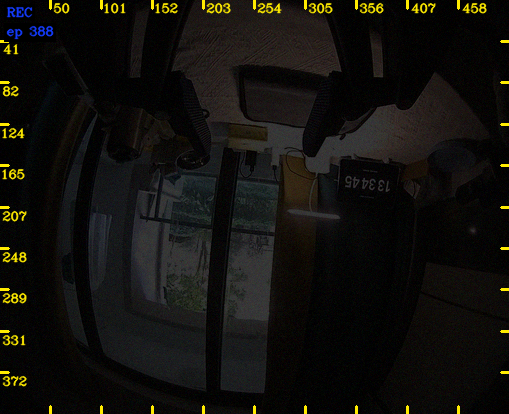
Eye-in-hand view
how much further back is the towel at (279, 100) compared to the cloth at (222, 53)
Roughly 5.0 in.
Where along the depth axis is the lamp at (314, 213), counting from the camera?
It's 22.1 in away.
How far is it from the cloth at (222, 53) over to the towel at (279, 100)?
Estimated: 6.8 in.
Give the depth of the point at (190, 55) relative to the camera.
I'd say 10.4 in.
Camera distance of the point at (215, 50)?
Its depth is about 10.1 in.
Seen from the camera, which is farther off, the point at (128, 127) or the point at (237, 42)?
The point at (128, 127) is further away.
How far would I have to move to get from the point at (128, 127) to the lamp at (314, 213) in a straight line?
That's roughly 21.4 in.
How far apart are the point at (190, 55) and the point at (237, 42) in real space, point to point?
I get 3.7 in.
